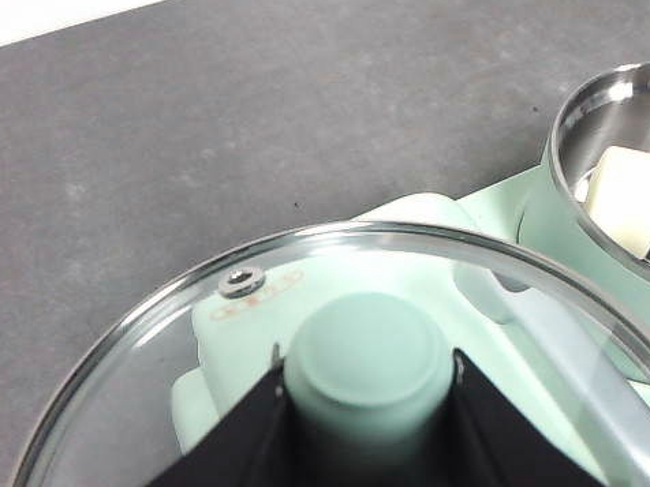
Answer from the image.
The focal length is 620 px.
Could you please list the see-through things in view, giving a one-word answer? Lid
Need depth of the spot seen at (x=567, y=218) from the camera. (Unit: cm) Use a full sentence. From the viewpoint of this photo, the spot seen at (x=567, y=218) is 29.4 cm away.
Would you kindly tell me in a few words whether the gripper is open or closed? Closed around something.
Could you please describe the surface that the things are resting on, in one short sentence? They are resting on a dark grey, flat surface.
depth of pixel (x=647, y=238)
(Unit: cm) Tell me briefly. Pixel (x=647, y=238) has a depth from the camera of 31.0 cm.
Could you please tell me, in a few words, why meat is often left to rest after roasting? To keep it juicy.
